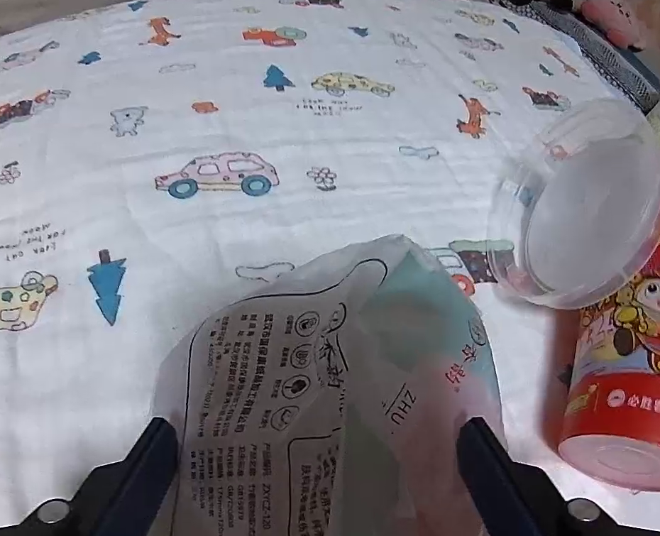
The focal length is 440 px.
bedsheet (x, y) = 103,125
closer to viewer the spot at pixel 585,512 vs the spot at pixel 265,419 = spot at pixel 585,512
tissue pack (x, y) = 316,466
